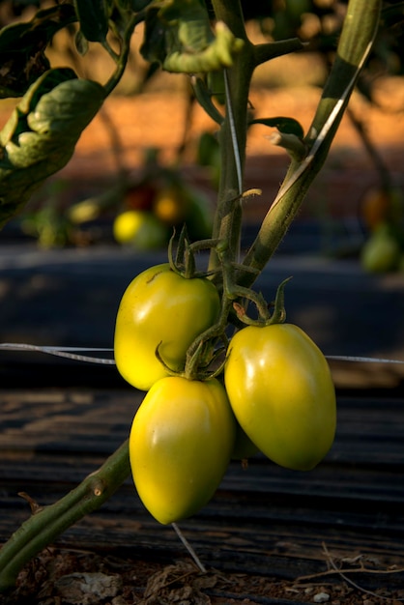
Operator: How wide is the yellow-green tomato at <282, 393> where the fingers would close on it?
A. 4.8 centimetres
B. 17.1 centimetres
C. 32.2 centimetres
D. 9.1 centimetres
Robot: A. 4.8 centimetres
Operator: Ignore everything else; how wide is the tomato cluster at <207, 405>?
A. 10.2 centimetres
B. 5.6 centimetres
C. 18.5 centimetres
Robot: A. 10.2 centimetres
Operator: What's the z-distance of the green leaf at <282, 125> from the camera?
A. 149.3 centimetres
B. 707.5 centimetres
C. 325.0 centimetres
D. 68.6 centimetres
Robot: D. 68.6 centimetres
